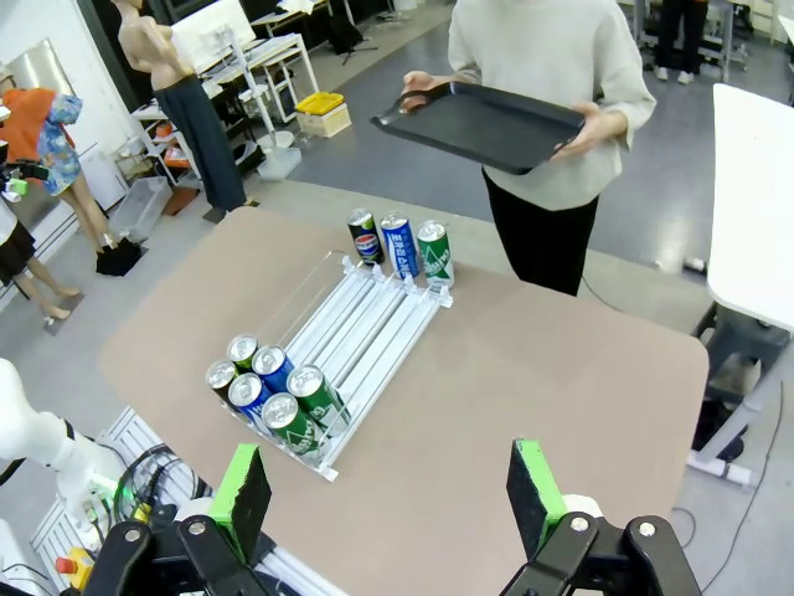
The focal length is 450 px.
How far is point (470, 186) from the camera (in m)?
2.500
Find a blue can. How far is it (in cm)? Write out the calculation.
Location: (271, 363)
Endpoints: (262, 379), (288, 358)
Size in pixels = √((288 - 262)² + (379 - 358)²) = 33 px
True size ≈ 4.8 cm
Depth = focal length × true size / size in pixels = 450 × 4.8 / 33 = 65.5 cm
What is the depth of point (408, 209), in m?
2.476
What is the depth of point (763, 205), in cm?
80.4
